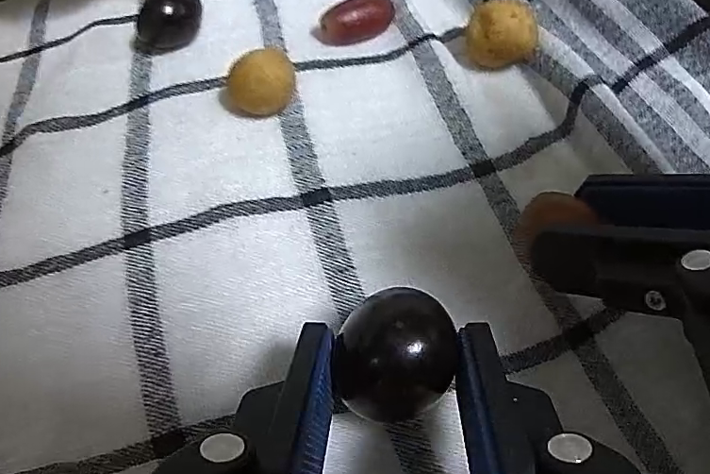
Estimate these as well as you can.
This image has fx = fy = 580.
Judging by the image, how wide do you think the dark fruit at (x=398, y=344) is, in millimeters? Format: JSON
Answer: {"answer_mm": 27}
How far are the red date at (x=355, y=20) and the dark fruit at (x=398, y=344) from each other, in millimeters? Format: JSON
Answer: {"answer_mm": 146}
